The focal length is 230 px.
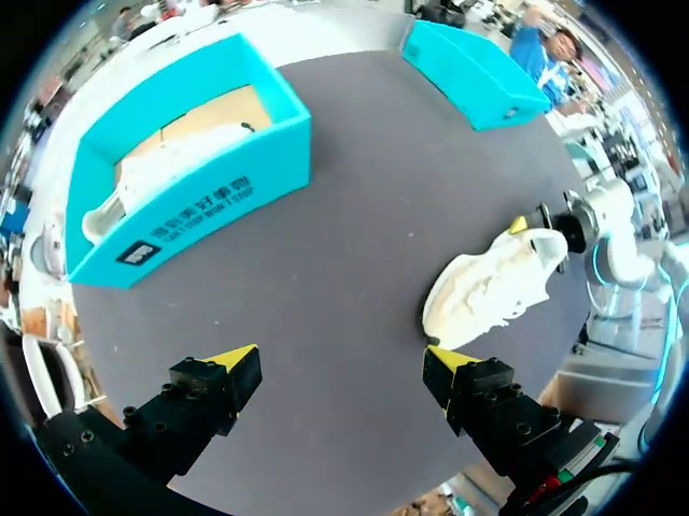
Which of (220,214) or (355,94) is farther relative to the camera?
(355,94)

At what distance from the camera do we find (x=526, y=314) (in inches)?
13.65

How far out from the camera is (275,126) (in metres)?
0.177

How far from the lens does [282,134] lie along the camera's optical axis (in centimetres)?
18.8

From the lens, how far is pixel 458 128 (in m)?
0.386

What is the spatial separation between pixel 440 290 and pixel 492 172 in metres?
0.312

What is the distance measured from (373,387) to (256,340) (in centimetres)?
17.7

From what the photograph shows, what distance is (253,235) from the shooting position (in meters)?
0.300

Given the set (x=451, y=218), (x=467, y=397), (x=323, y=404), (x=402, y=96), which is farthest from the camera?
(x=402, y=96)

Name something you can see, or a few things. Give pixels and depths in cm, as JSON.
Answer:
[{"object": "shoe", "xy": [491, 286], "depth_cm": 24.4}]

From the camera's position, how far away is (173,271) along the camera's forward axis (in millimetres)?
275

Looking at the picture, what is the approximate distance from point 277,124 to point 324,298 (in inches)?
8.61

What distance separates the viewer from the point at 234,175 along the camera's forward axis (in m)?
0.205

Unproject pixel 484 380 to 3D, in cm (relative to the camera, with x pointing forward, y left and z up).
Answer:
(6.0, -4.9, -4.1)

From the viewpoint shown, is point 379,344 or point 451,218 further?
point 451,218

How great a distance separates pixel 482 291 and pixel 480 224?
16.8 cm

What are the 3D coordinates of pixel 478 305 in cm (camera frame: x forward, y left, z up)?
(24.5, -17.0, -5.3)

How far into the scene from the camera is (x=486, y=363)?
0.230ft
